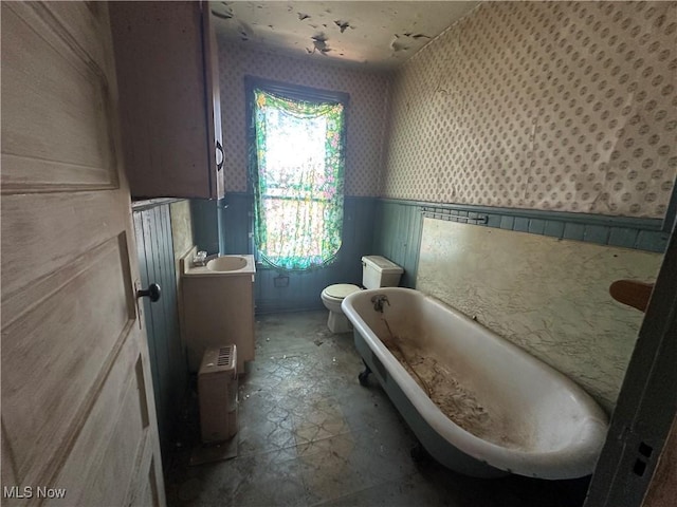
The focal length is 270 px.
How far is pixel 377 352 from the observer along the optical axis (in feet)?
4.97

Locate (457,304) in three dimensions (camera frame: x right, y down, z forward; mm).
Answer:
(886, 382, 2010)

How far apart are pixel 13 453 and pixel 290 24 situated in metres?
2.69

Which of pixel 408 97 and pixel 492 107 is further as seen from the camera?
pixel 408 97

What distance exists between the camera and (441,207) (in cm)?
218

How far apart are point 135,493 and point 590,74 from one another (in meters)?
2.23

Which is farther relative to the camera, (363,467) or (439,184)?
(439,184)

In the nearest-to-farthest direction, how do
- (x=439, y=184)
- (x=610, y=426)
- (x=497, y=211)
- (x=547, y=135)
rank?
1. (x=610, y=426)
2. (x=547, y=135)
3. (x=497, y=211)
4. (x=439, y=184)

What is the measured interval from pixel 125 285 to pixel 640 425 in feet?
3.37

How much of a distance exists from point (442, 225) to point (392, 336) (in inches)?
39.0

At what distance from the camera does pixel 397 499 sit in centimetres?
128

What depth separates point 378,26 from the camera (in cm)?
206

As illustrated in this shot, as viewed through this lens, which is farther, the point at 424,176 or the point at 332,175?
the point at 332,175

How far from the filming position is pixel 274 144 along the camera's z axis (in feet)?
8.91

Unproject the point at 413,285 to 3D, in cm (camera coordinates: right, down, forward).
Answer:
(70, 30, 255)

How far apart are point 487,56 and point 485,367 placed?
77.8 inches

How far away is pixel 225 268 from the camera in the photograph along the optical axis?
2.29 metres

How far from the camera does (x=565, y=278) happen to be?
1.33 metres

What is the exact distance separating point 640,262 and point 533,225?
0.47 meters

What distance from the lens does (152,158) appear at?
721 millimetres

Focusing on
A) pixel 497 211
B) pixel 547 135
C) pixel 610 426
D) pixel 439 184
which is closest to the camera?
pixel 610 426

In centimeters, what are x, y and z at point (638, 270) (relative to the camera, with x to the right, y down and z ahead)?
(122, 7, 109)

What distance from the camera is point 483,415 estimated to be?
1.52 meters
